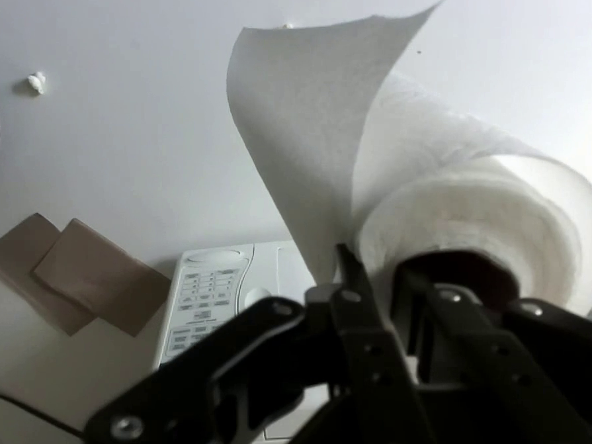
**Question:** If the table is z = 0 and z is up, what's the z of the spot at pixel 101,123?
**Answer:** 0.0cm

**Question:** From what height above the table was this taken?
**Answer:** 59.3cm

